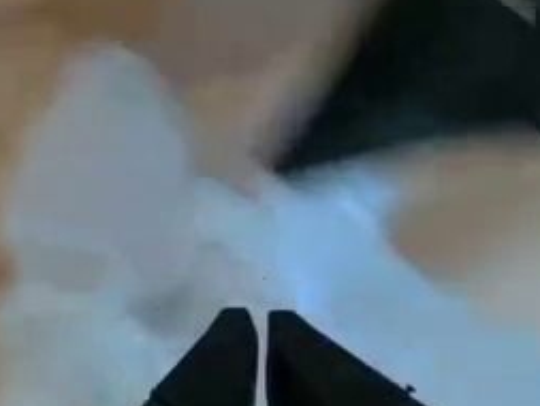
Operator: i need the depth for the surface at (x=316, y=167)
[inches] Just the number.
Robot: 7.6
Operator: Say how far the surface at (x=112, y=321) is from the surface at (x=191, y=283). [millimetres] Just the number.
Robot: 45
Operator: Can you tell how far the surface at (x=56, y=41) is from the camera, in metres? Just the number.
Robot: 0.372
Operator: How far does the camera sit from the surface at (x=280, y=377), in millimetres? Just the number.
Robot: 90
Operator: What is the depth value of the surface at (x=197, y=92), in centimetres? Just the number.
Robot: 39.1
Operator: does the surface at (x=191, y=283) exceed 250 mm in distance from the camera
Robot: Yep
